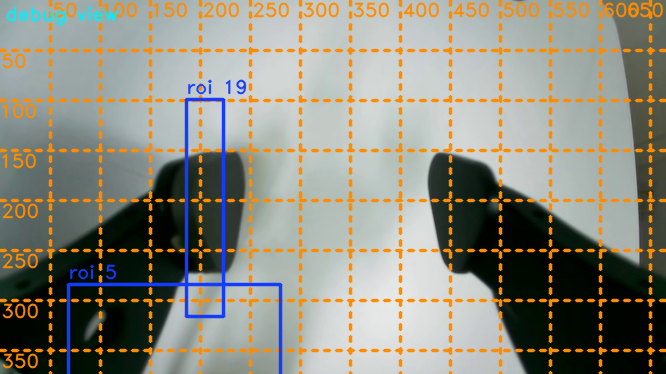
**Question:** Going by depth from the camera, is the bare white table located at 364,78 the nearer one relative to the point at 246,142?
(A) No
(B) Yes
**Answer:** (A)

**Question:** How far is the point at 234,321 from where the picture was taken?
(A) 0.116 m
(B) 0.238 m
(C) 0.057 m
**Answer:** (B)

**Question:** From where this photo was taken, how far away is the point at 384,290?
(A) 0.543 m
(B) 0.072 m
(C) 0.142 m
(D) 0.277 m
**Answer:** (D)

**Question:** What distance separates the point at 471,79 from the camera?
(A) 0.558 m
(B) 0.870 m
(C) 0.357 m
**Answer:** (C)

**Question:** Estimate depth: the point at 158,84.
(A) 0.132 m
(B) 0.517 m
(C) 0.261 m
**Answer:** (C)

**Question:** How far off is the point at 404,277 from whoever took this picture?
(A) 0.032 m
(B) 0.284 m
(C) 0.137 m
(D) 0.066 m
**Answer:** (B)

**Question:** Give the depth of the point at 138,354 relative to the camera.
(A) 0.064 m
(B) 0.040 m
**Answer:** (A)

